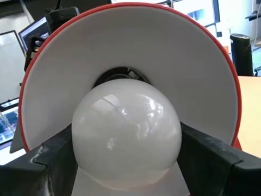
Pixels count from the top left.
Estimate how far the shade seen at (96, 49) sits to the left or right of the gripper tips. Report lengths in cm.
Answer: 1.9 cm left
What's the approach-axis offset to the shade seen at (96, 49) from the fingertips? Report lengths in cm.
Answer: 1.2 cm
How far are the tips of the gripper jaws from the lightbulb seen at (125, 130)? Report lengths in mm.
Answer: 35 mm
